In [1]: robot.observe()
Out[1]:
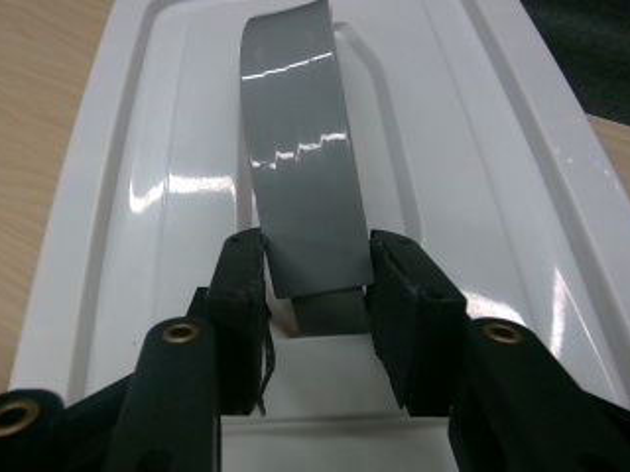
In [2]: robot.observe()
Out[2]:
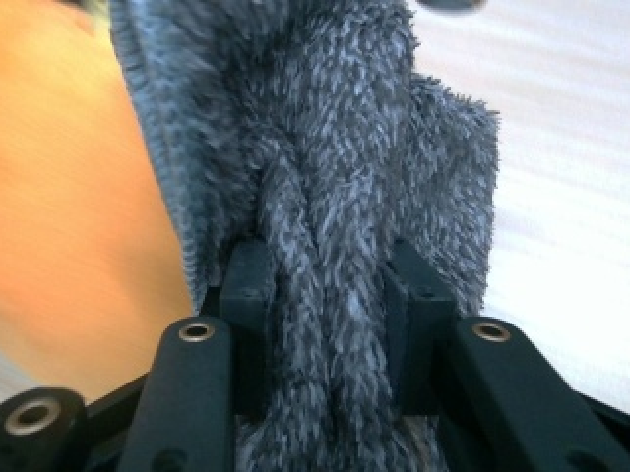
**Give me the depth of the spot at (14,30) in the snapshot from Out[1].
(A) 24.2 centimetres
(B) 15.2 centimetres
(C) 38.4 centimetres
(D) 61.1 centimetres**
C

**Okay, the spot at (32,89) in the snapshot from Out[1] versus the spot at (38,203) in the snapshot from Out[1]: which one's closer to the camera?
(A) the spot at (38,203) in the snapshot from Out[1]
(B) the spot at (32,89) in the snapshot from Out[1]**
A

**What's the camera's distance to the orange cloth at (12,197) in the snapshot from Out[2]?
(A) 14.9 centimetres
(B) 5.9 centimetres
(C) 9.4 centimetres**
C

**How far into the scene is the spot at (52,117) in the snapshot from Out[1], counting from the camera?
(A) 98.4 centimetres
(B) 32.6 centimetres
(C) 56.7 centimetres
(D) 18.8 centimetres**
B

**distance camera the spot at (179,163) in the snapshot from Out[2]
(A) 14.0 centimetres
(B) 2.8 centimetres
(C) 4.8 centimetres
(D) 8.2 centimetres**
D

